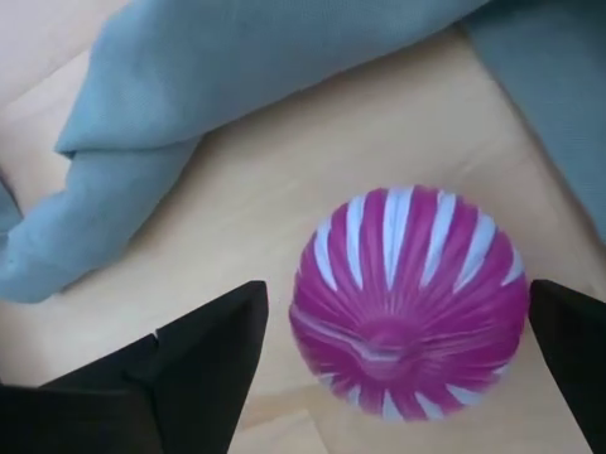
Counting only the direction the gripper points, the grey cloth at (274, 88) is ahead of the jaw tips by 0.5 inches.
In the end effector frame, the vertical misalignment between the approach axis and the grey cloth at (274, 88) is 2.1 inches up.
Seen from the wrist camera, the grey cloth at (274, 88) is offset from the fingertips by 1.3 inches to the left.
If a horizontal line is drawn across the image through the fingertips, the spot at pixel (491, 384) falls below it.
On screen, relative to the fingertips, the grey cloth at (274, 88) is higher.
